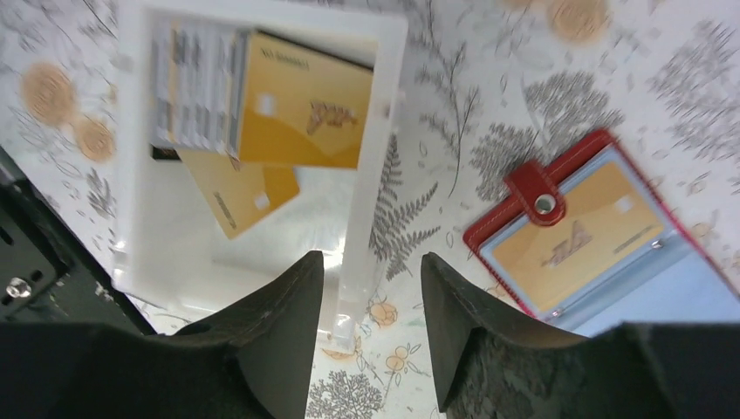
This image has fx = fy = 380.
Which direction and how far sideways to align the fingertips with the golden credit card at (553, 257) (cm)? 10.9 centimetres right, roughly.
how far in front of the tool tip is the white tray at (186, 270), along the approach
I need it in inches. Roughly 1.5 inches.
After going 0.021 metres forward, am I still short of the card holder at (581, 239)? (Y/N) Y.
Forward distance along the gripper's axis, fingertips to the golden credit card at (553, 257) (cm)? 4.3 centimetres forward.
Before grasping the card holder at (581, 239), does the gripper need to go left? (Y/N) N.
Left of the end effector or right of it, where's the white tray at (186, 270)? The white tray at (186, 270)? left.
